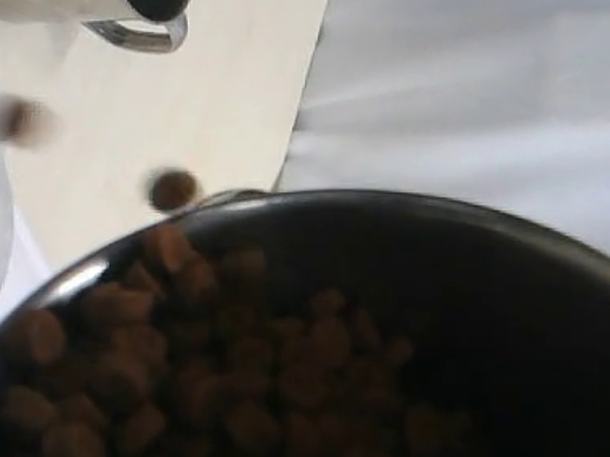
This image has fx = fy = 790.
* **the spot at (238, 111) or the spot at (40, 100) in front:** spot at (40, 100)
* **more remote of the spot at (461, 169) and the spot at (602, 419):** spot at (461, 169)
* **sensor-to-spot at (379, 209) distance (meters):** 0.11
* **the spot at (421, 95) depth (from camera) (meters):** 0.70
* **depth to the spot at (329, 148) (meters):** 0.71
